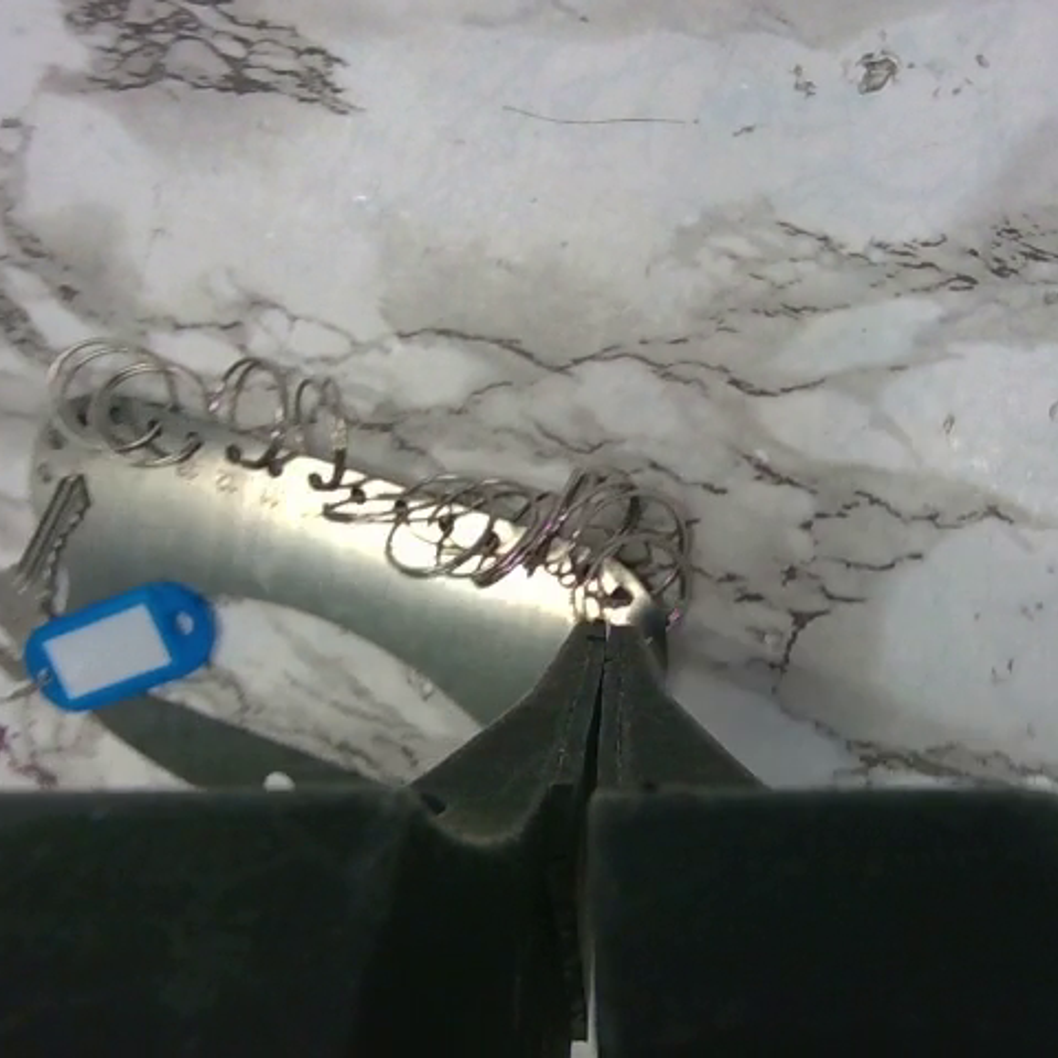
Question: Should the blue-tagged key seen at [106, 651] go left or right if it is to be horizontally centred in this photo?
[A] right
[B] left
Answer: A

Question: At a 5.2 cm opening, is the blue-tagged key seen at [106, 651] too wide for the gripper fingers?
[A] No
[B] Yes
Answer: A

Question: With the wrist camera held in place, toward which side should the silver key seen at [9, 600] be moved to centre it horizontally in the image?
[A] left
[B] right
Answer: B

